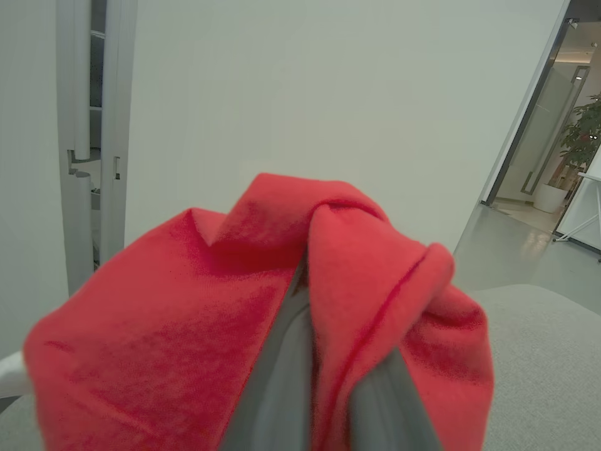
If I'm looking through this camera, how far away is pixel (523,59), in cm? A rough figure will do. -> 77 cm.
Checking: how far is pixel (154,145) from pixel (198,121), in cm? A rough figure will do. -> 8 cm.
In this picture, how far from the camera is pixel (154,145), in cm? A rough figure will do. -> 49 cm.
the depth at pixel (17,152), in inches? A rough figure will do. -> 16 in.
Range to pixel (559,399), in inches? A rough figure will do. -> 14 in.
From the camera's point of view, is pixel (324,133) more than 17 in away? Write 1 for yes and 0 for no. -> 1
